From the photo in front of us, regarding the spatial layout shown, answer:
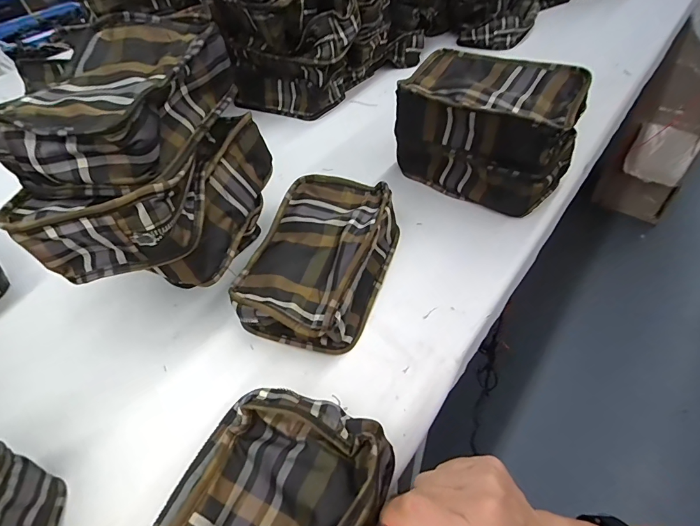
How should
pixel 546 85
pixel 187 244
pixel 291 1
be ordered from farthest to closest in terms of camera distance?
pixel 291 1 > pixel 546 85 > pixel 187 244

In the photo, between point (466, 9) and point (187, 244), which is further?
point (466, 9)

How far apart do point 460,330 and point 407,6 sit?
0.725 m

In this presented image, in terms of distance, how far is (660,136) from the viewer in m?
1.591

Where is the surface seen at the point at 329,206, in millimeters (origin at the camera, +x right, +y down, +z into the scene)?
(-23, -62, 423)

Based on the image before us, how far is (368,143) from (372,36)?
19.6cm

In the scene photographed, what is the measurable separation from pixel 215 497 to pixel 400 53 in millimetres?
845

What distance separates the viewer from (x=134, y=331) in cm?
39.3

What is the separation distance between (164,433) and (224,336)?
9.5cm

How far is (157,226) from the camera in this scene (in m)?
0.271

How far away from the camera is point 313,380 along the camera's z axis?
0.331 m

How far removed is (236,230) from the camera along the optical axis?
1.216 ft

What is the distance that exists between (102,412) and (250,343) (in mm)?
136

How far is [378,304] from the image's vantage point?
1.241ft

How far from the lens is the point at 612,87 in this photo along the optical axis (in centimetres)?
78.4

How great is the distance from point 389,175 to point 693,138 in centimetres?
169.3

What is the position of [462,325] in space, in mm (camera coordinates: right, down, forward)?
(106, 58, 359)

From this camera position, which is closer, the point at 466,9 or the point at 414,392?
the point at 414,392

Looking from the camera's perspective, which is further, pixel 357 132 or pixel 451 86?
pixel 357 132

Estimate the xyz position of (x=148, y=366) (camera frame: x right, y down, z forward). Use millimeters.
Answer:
(-191, 98, 363)

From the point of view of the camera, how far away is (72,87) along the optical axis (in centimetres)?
30.8

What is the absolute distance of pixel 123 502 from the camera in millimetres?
288

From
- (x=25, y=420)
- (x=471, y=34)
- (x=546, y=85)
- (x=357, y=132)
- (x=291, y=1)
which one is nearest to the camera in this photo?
(x=25, y=420)
